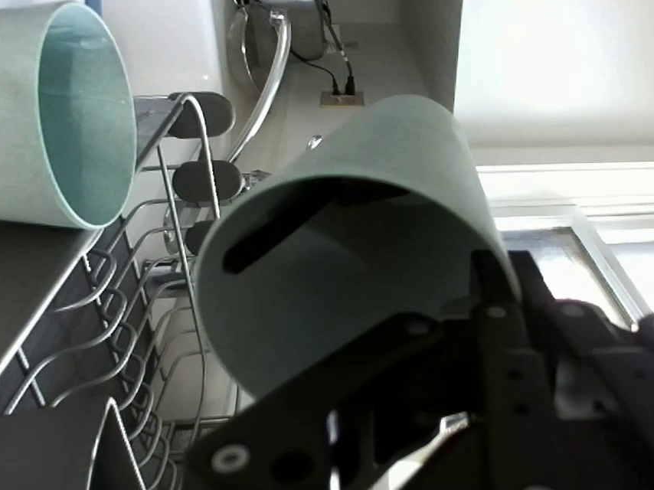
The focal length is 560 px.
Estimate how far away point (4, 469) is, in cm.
16.6
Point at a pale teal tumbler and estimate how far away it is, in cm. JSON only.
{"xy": [21, 112], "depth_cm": 18.9}
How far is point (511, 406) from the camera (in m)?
0.088
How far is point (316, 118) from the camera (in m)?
1.432
